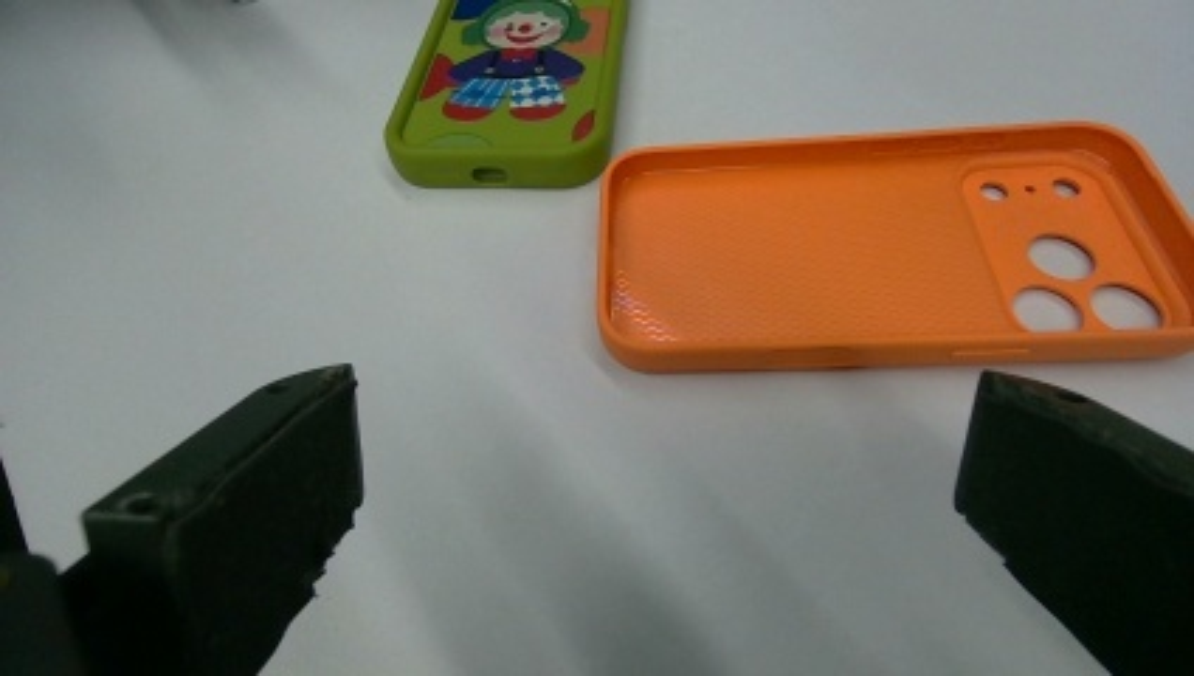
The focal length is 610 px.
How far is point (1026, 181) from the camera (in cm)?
18.1
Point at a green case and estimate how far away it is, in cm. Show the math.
Location: (499, 122)
Endpoints: (401, 94), (615, 94)
Apparent size = 615 - 401 = 214 px
Actual size: about 7.5 cm
Distance = focal length * actual size / apparent size = 610 * 7.5 / 214 = 21.4 cm
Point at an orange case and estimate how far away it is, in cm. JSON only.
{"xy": [834, 252], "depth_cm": 17.4}
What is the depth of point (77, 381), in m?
0.179
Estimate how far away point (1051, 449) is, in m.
0.074
